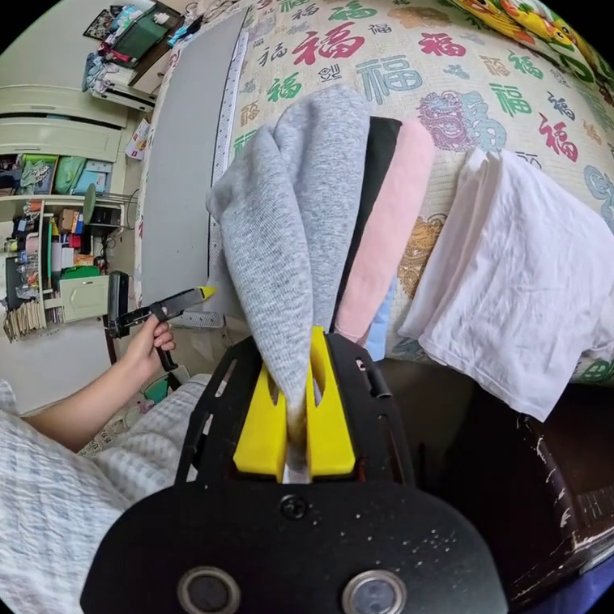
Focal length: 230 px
Please report the distance between the lens and the spot at column 189, row 151.
A) 53.9 inches B) 13.8 inches C) 34.2 inches D) 21.7 inches
=> D) 21.7 inches
Need to know if the spot at column 228, row 503 is further from the camera than the spot at column 117, row 198.
A) Yes B) No
=> B) No
Between the spot at column 381, row 497 and the spot at column 379, row 226, how much farther out is the latter?
A) 7.6 inches B) 16.2 inches C) 34.6 inches D) 3.6 inches
=> A) 7.6 inches
Of the spot at column 336, row 343 and the spot at column 391, row 161, which has the smaller depth?
A) the spot at column 336, row 343 B) the spot at column 391, row 161
=> A) the spot at column 336, row 343
Estimate the true distance between the spot at column 381, row 497 and the spot at column 189, row 151.
A) 3.2 inches B) 6.9 inches C) 14.9 inches D) 32.2 inches
=> D) 32.2 inches
